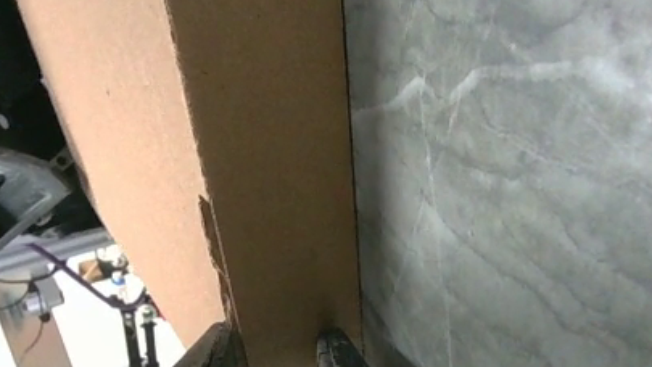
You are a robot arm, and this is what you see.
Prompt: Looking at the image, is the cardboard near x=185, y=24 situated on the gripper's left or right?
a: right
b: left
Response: b: left

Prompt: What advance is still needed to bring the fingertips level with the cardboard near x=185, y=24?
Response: 0.008 metres

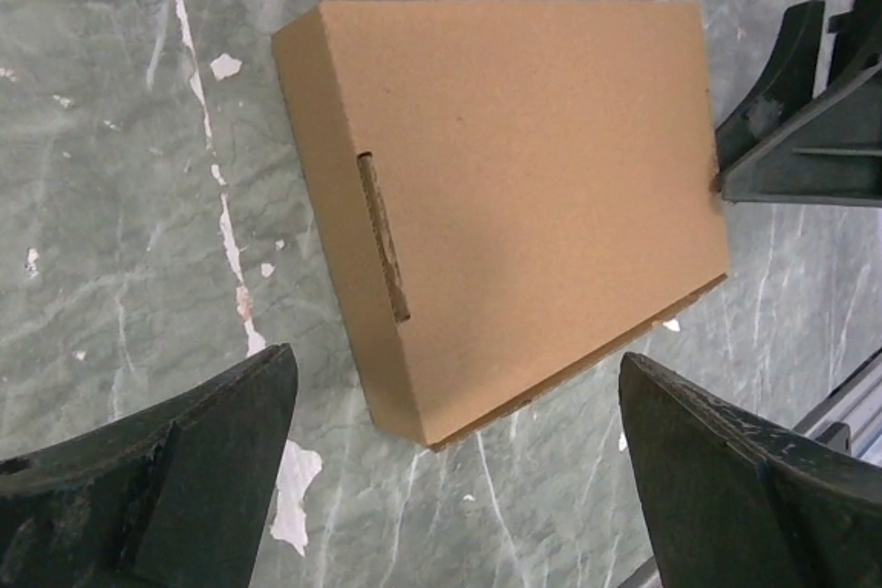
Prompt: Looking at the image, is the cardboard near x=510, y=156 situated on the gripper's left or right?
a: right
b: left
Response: a: right

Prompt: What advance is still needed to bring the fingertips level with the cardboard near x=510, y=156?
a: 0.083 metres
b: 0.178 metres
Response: a: 0.083 metres

